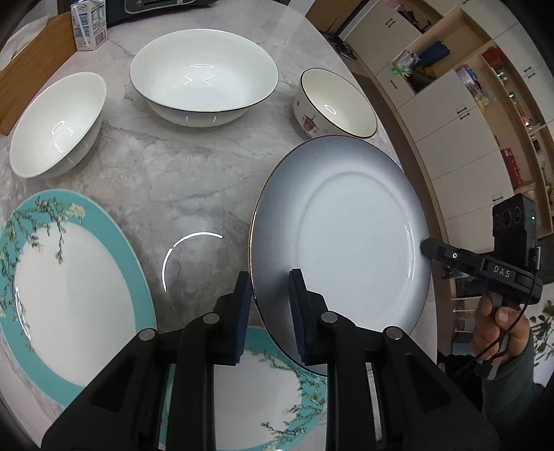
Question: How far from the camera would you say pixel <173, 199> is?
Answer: It's about 20.3 centimeters away.

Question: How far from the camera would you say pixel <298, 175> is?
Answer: It's about 15.4 centimeters away.

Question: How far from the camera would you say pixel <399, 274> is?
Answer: It's about 19.0 centimeters away.

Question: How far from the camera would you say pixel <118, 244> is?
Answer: It's about 15.8 centimeters away.

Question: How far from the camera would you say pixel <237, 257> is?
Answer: It's about 21.4 centimeters away.

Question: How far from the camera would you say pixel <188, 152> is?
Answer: It's about 21.9 centimeters away.

